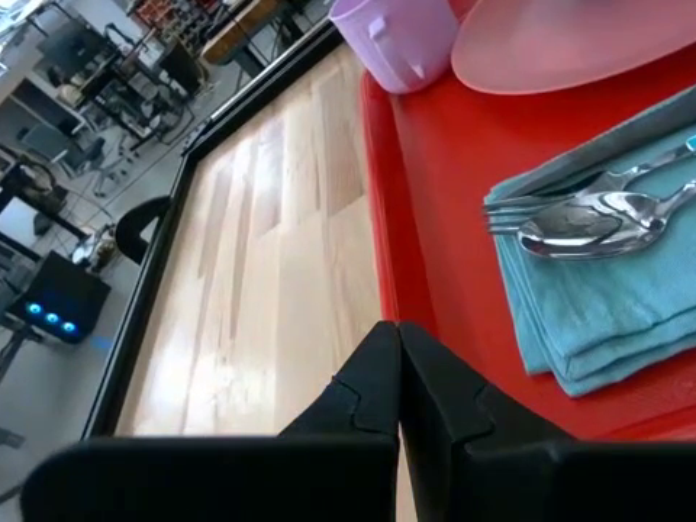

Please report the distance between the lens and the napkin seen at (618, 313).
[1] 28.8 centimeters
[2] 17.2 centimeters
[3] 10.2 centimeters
2
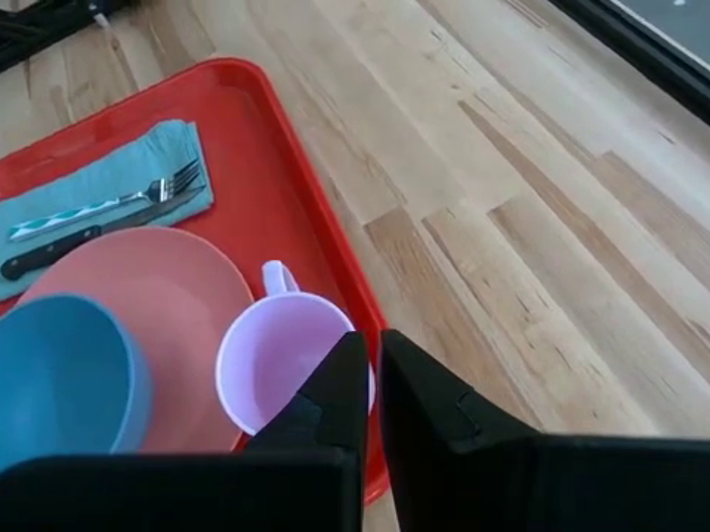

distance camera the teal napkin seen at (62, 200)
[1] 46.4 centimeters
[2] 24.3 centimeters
1
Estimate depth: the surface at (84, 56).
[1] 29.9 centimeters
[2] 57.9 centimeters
2
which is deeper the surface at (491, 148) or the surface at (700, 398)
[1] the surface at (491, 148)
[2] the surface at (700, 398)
1
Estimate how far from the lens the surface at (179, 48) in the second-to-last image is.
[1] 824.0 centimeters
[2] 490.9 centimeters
2
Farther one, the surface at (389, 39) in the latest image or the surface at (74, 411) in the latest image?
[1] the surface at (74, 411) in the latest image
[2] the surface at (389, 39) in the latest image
2
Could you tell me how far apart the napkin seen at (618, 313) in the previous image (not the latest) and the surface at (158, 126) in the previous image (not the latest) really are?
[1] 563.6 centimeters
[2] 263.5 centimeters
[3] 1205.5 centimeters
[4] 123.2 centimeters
1
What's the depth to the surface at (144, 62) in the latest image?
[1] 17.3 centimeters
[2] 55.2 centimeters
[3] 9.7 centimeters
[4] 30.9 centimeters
2
